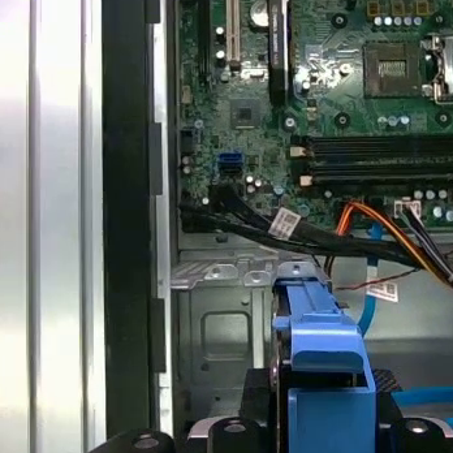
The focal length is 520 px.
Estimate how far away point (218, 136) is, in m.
0.379
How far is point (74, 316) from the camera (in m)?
0.388
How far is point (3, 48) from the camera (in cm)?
39.8
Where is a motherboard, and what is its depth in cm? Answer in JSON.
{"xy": [307, 109], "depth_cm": 38.1}
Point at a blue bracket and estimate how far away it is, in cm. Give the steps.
Location: (331, 419)
Endpoints: (287, 393), (374, 385)
Span in pixels = √((374 - 287)² + (393 - 385)²) = 87 px
Physical span ≈ 2.1 cm
Depth = focal length × physical span / span in pixels = 520 × 2.1 / 87 = 12.6 cm
